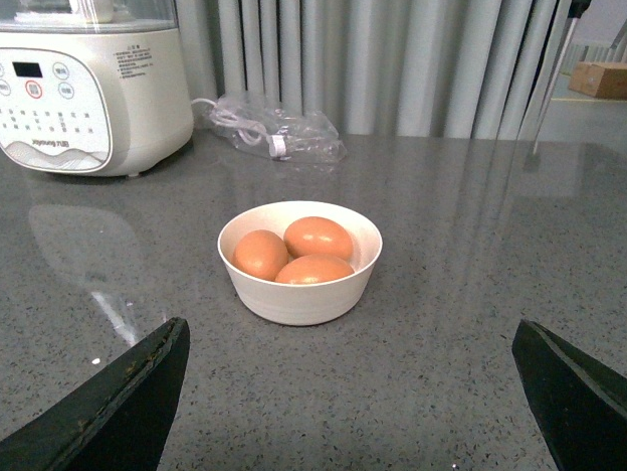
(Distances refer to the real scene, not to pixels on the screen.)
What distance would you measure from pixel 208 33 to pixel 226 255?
1.694 ft

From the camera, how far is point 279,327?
0.279m

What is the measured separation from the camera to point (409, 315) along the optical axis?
0.292m

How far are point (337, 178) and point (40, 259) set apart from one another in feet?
1.111

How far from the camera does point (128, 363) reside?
79mm

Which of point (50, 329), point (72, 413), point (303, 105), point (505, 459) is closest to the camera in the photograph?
point (72, 413)

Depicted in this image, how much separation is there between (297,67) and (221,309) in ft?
1.606

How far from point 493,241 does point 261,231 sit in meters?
0.229

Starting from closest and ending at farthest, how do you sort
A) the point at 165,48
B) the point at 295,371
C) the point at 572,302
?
the point at 295,371, the point at 572,302, the point at 165,48

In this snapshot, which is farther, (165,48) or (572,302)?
(165,48)

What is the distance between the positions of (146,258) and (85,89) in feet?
0.679

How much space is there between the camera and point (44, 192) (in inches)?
18.49

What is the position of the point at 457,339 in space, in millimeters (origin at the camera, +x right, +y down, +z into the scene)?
(98, 71, 271)

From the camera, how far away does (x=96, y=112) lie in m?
0.430

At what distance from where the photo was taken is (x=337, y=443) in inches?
8.10

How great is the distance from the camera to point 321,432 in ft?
0.692

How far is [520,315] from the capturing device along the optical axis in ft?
0.964

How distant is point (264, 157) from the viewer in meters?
0.591

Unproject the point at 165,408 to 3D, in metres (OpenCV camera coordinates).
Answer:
(-0.033, 0.038, 0.087)

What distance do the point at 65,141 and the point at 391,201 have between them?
1.232ft

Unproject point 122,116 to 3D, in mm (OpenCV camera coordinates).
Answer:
(-215, -134, 447)

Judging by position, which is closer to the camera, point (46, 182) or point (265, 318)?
point (265, 318)

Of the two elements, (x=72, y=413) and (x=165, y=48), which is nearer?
(x=72, y=413)
